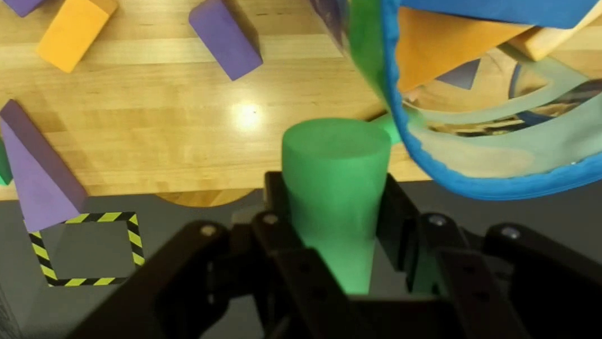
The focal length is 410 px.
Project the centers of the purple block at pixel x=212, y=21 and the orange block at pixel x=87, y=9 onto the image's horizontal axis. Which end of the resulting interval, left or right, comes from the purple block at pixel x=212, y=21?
right

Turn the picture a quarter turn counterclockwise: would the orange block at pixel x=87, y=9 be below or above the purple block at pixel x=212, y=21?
below

